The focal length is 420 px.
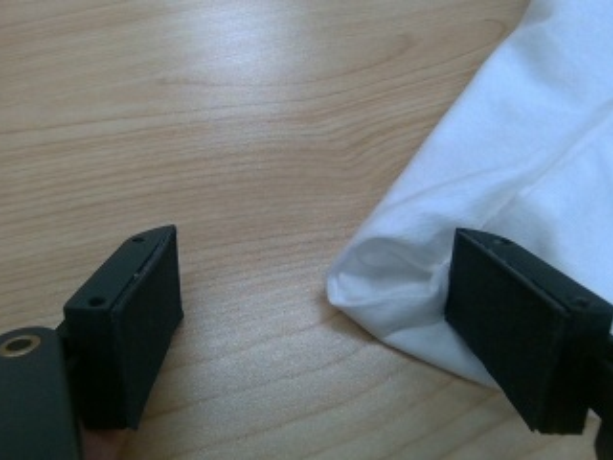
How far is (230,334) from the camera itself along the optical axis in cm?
10.4

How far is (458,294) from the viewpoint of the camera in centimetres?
9.2

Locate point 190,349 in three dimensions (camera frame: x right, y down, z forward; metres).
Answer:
(-0.029, 0.030, 0.101)

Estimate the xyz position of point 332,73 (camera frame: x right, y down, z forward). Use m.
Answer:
(0.009, -0.058, 0.154)

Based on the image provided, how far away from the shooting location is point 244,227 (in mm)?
119

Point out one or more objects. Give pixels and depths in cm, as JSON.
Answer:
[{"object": "cloth", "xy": [583, 144], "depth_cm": 12.9}]

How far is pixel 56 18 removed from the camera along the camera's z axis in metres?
0.160

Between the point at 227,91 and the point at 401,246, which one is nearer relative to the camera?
the point at 401,246

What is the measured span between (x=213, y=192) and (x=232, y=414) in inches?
2.46

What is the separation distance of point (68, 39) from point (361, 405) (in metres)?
0.166

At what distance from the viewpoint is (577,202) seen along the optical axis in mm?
112

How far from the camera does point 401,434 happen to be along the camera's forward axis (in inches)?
3.76

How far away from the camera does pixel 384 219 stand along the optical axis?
102 mm

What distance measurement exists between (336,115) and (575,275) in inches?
3.31

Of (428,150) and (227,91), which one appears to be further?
(227,91)

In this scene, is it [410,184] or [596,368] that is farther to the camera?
[410,184]

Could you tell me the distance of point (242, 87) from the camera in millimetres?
148
